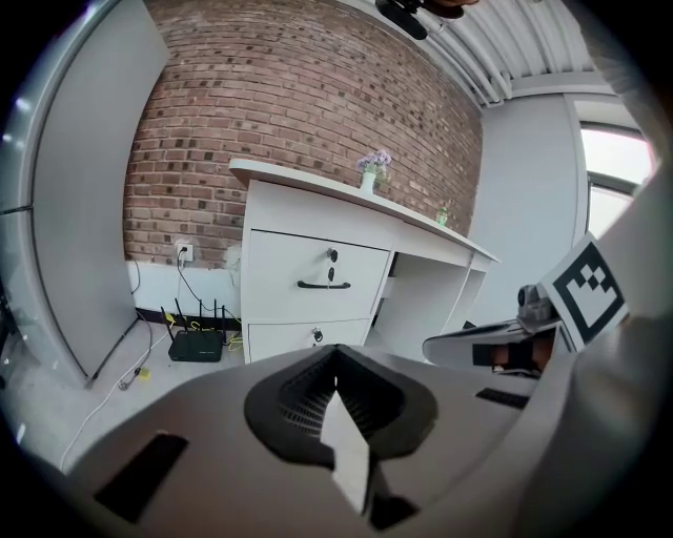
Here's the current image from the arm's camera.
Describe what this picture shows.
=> A wide-angle gripper view shows a white desk with drawers and a small vase of flowers on top, standing against a brick wall with a black router on the floor beside it.
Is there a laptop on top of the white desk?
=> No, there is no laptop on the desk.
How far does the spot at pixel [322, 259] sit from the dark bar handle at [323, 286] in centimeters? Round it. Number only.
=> 5
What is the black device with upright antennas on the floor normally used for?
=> It is normally used to provide a wireless internet connection.
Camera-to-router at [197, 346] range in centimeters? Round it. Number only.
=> 57
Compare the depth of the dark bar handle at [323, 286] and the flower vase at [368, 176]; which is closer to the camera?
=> dark bar handle
